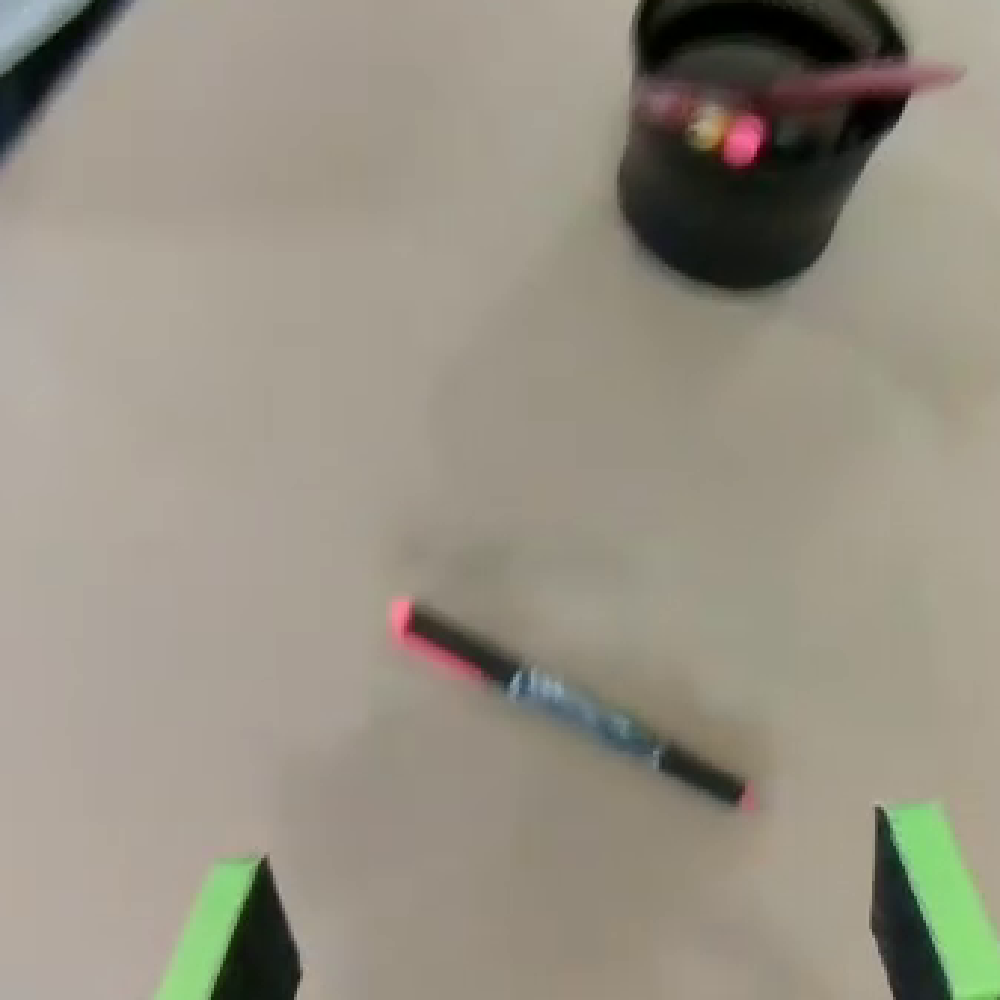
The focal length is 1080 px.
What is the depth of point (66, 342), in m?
0.379
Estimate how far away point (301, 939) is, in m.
0.355
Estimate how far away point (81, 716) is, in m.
0.363
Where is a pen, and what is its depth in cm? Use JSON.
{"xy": [422, 627], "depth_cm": 36.0}
